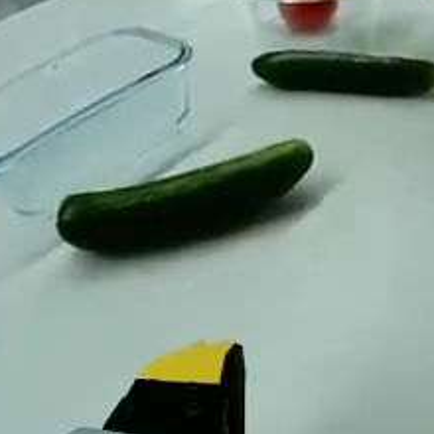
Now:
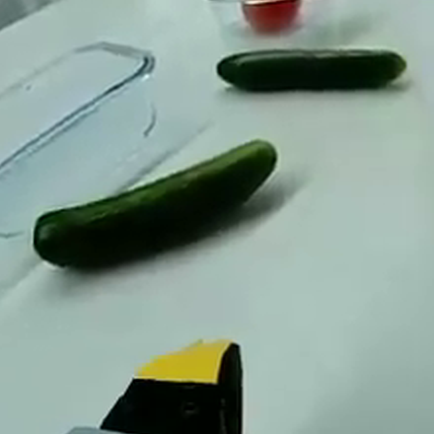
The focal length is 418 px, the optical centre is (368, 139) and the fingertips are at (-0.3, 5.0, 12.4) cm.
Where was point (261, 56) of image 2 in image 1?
[297, 55]
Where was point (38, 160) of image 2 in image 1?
[66, 141]
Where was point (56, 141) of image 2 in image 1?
[85, 123]
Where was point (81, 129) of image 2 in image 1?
[112, 113]
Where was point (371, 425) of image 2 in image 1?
[384, 428]
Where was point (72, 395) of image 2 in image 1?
[86, 381]
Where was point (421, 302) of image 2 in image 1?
out of view
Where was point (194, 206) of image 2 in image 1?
[226, 199]
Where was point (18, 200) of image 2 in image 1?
[44, 178]
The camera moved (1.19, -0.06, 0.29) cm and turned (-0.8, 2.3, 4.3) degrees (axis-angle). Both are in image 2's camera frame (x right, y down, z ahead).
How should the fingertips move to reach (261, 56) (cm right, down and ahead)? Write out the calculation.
Same point in image 1: (297, 55)
Lens distortion: too large to triangulate
Depth by eye ≈ 34.4 cm
Right of the camera ≈ -9.1 cm
Down from the camera ≈ -7.1 cm
From the fingertips = (right, down, depth) - fingertips = (-9.1, -7.1, 34.4) - (-0.3, 5.0, 12.4) = (-8.8, -12.1, 22.0) cm
Would the fingertips close on that exact spot? no
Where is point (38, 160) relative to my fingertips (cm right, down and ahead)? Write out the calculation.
Same point in image 1: (66, 141)
Lens distortion: too large to triangulate
Depth by eye ≈ 20.6 cm
Right of the camera ≈ -21.1 cm
Down from the camera ≈ 1.4 cm
From the fingertips = (right, down, depth) - fingertips = (-21.1, 1.4, 20.6) - (-0.3, 5.0, 12.4) = (-20.8, -3.6, 8.2) cm
Would the fingertips close on that exact spot? no
